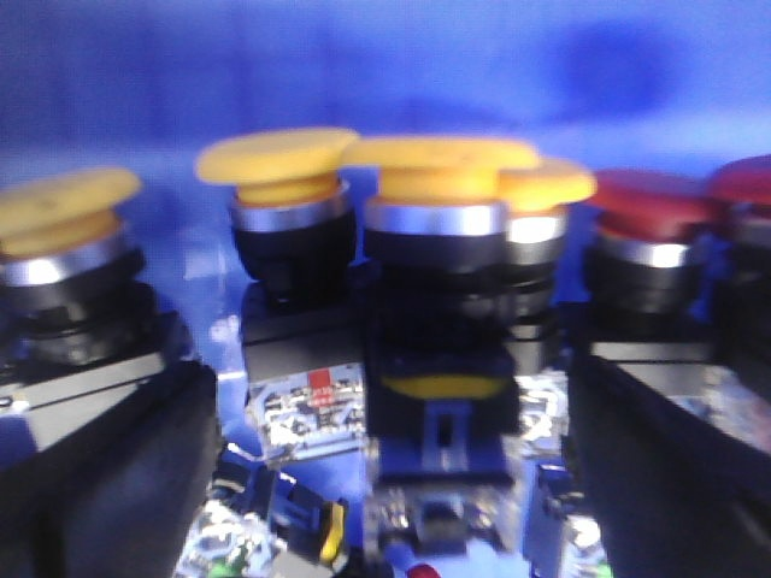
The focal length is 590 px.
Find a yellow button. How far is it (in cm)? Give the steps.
Location: (52, 216)
Opposite edges: (61, 176), (76, 246)
Span in pixels = sqrt((76 - 61)**2 + (246 - 176)**2) = 72 px
True span ~ 1.5 cm
Depth = focal length * true span / span in pixels = 590 * 1.5 / 72 = 12.3 cm
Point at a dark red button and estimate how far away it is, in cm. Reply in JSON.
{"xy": [659, 207], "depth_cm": 13.9}
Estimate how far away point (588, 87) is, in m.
0.158
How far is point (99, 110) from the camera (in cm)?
14.3
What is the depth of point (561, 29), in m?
0.156
